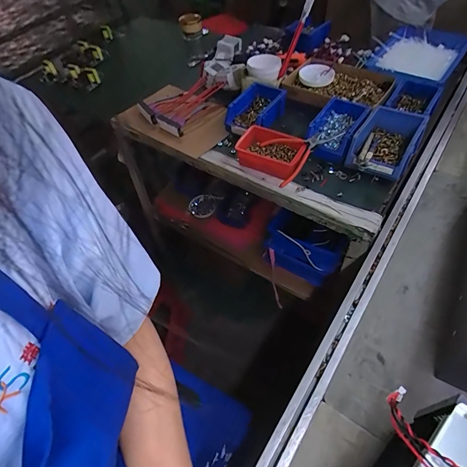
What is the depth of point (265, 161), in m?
0.757
